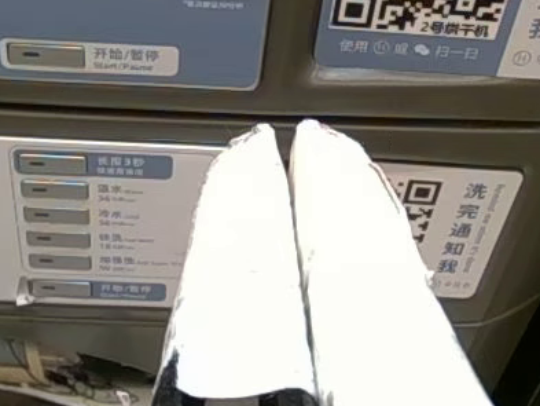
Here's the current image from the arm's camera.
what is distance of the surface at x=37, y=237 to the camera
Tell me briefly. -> Somewhere near 15.5 in.
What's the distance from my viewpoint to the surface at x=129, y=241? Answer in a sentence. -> Its depth is about 15.7 in.
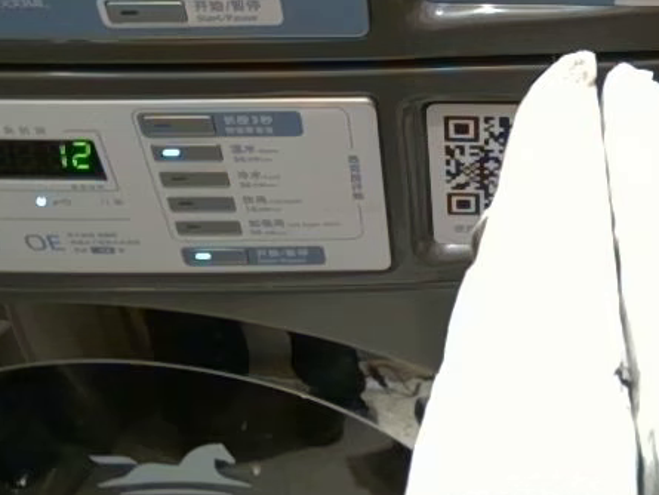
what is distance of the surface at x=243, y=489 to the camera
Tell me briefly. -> Somewhere near 26.7 in.
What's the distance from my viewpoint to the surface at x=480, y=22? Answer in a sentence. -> Its depth is about 13.8 in.
